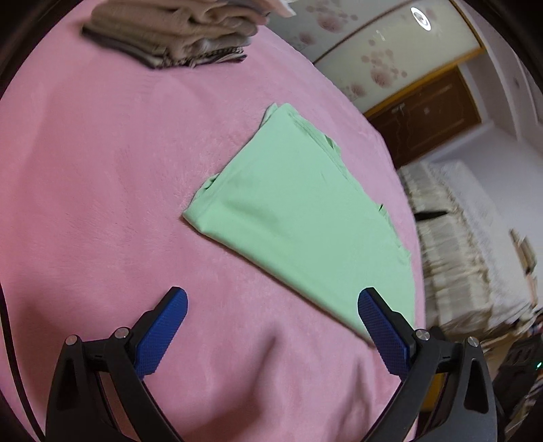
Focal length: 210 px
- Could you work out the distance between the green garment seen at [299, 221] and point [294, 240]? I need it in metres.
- 0.024 metres.
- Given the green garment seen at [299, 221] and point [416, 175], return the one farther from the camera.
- Point [416, 175].
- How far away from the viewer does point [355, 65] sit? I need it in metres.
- 1.358 metres.
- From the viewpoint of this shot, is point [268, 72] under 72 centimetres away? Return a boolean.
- True
